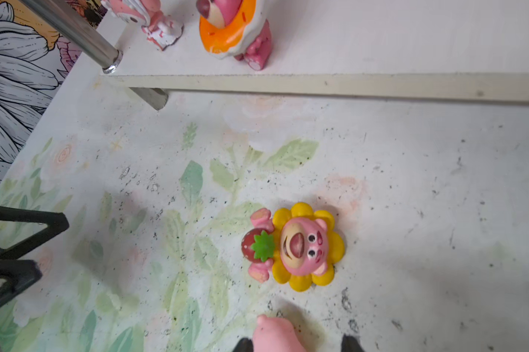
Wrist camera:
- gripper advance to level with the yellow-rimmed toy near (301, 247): 2.8 inches
